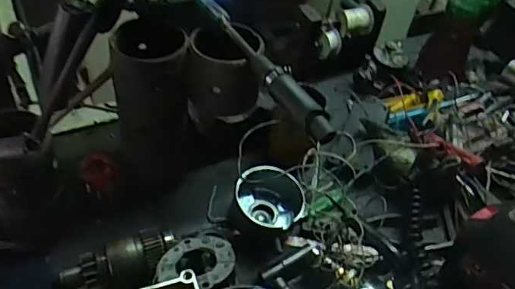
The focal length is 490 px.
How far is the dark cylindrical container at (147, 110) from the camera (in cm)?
63.2
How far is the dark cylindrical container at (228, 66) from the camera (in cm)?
58.8
